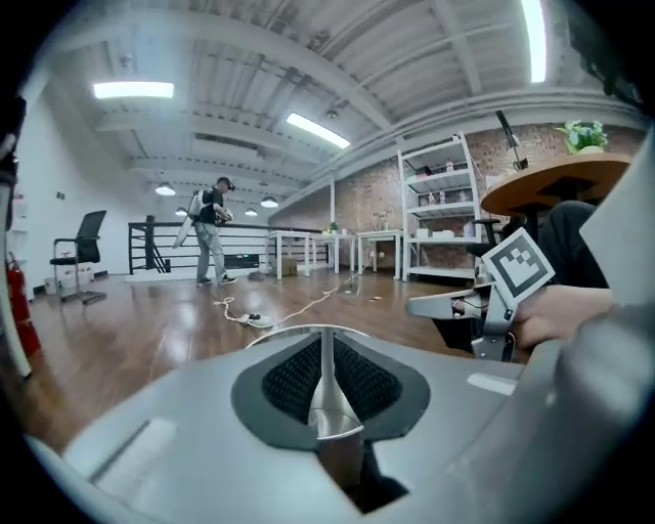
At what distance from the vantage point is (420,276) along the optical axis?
7.412 ft

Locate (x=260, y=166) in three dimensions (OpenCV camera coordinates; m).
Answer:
(-1.959, -2.738, 4.012)

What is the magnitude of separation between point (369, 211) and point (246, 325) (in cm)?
313.0

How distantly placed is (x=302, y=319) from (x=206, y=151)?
388.4 centimetres

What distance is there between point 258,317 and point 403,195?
230.9 cm

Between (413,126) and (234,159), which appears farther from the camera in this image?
(234,159)

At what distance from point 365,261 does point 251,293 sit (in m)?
2.44

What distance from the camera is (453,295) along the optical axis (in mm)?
164

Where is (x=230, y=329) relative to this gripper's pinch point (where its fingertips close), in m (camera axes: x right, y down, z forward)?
(-0.561, 0.363, 0.655)

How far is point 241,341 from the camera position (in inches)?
25.76

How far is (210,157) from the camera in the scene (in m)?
3.10

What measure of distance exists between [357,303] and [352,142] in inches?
137.81

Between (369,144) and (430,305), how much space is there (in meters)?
3.47

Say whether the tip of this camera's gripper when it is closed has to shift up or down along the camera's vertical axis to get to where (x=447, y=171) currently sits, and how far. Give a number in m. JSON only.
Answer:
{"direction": "up", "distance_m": 1.278}

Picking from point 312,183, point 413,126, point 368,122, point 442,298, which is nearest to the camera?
point 442,298

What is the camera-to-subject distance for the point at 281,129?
2.61 meters

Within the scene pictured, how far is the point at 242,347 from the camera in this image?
60.7 centimetres

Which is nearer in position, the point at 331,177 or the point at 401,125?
the point at 401,125

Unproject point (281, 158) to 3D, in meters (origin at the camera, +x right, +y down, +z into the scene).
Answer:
(-1.033, -2.341, 3.178)

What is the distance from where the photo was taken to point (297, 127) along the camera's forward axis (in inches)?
101.77

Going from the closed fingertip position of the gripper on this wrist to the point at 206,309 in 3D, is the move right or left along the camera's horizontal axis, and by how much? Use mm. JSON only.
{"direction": "left", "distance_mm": 945}

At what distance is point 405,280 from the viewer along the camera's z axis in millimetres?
2028

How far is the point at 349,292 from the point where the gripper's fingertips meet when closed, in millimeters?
1520

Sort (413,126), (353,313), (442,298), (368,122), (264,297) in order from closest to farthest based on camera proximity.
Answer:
(442,298) → (353,313) → (264,297) → (413,126) → (368,122)

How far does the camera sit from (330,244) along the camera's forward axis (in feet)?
12.89

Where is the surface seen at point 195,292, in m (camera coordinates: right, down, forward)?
(-1.464, 0.391, 1.411)
